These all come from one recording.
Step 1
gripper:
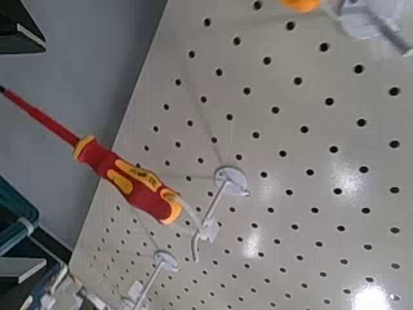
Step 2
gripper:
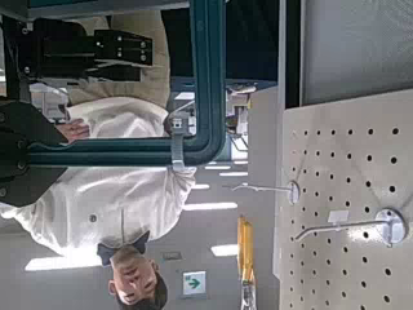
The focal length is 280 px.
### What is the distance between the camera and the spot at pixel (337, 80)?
40.7 centimeters.

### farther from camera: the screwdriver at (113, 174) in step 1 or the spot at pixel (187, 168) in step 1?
The spot at pixel (187, 168) in step 1.

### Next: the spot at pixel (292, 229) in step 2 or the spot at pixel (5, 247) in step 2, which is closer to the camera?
The spot at pixel (292, 229) in step 2.

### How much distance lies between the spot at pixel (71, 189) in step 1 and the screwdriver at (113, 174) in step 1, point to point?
27.0 centimeters.

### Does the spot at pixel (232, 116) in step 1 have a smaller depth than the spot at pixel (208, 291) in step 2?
Yes.

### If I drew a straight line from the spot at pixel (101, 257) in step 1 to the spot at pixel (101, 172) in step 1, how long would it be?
29.0 centimeters.

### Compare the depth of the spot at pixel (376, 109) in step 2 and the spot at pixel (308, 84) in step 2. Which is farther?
The spot at pixel (308, 84) in step 2.

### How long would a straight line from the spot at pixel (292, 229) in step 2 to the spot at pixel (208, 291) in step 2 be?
297.9 centimeters.

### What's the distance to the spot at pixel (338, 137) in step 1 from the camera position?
23.2 centimeters.

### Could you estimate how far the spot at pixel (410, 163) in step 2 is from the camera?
27.7 centimeters.

